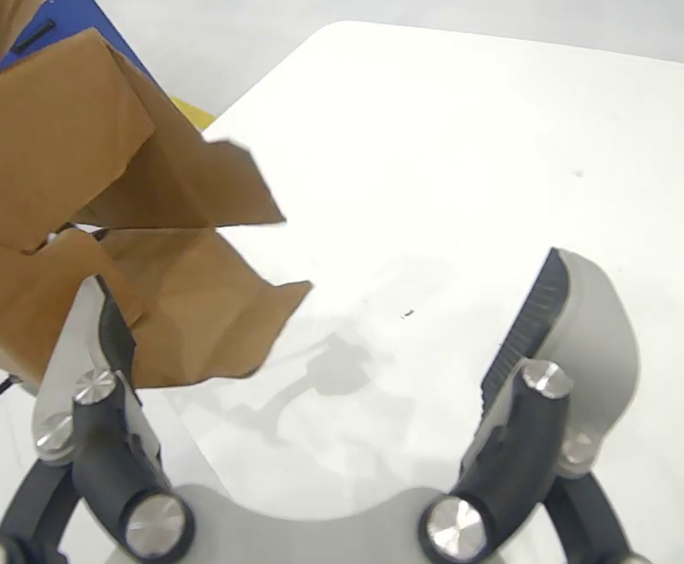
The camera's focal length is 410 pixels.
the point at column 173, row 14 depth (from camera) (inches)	120
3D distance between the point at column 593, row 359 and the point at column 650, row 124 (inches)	17
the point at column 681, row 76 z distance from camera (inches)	16
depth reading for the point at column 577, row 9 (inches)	61
